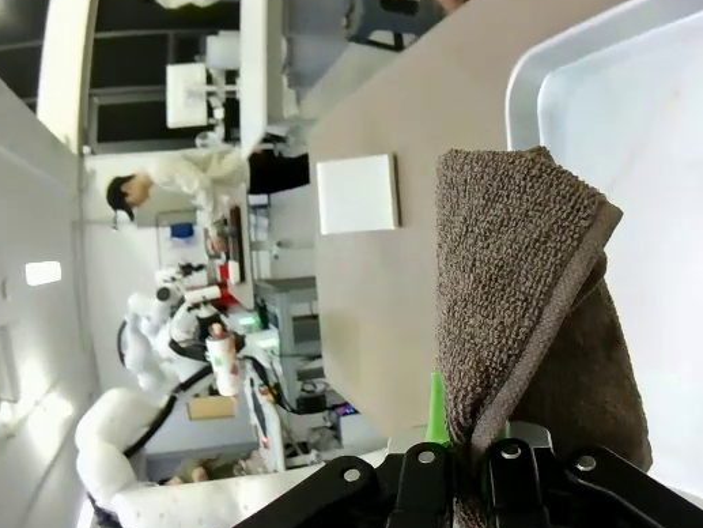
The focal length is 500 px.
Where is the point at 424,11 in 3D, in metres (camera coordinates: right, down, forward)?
(0.323, -1.133, 2.017)

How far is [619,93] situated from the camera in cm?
31.2

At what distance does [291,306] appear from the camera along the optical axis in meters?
2.390

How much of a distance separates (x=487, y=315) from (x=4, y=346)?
3788 millimetres

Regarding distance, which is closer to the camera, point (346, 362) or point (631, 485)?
point (631, 485)

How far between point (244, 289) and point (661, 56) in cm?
219.3

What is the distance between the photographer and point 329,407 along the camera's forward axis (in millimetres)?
2433

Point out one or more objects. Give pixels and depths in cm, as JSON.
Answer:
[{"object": "cloth", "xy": [528, 270], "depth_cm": 10.9}]

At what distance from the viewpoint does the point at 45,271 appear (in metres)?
3.977

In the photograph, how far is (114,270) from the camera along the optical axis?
5.267 m

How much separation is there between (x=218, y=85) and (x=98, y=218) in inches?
80.71

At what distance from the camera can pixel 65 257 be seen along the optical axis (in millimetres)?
4633

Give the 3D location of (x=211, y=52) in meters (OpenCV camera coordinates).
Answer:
(-1.441, -2.139, 4.606)

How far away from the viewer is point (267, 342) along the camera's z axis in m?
2.343

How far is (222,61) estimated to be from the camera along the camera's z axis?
15.232 feet

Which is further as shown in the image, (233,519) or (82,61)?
(82,61)

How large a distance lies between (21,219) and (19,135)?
0.692m

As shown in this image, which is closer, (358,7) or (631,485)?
(631,485)
